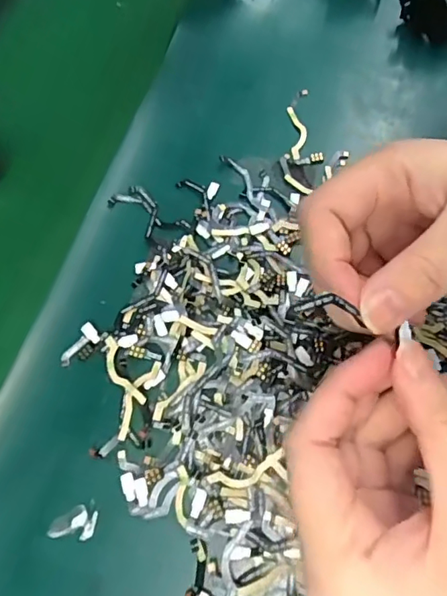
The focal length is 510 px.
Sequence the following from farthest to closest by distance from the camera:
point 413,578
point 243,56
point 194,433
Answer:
point 243,56 → point 194,433 → point 413,578

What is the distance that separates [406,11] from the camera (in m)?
0.297

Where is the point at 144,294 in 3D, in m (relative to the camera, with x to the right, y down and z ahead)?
(-0.040, -0.005, 0.278)

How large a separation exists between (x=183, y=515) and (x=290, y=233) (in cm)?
14.2

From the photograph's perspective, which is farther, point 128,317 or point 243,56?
point 243,56

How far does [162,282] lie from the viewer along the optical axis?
0.277m

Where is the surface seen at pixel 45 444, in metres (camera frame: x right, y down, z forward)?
(-0.080, 0.064, 0.266)

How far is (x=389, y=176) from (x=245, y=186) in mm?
121

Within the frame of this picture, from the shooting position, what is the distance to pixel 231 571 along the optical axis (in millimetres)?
245

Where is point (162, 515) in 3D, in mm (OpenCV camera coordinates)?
(-24, 92, 255)

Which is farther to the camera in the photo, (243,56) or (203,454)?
(243,56)

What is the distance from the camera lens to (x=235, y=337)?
0.262 m

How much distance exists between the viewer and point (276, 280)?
0.268 meters

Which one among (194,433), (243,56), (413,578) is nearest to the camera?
(413,578)

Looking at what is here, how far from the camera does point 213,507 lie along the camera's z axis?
0.248m

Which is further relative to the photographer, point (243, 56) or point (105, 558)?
point (243, 56)

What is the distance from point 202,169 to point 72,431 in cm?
15.1

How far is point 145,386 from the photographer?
26.6 centimetres

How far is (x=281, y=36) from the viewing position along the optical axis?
1.034ft

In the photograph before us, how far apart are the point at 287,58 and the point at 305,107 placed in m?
0.043

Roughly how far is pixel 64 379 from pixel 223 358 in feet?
0.255

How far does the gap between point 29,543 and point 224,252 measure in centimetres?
15.6

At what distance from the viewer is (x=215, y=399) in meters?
0.255
